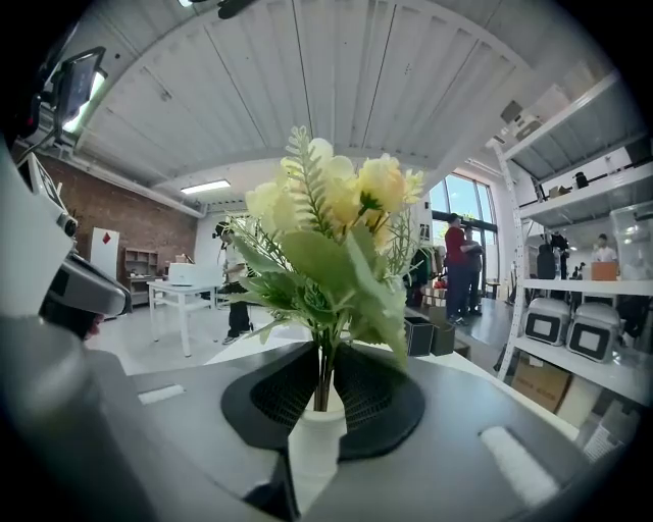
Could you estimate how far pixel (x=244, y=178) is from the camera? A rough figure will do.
276 centimeters.
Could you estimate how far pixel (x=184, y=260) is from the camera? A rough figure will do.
155 centimeters.
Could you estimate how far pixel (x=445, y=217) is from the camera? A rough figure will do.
388 centimeters.
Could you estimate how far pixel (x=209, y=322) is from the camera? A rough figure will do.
228 centimeters.
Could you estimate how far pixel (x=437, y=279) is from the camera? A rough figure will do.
318 centimeters.
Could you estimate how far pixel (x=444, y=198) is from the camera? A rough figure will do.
391 centimeters.
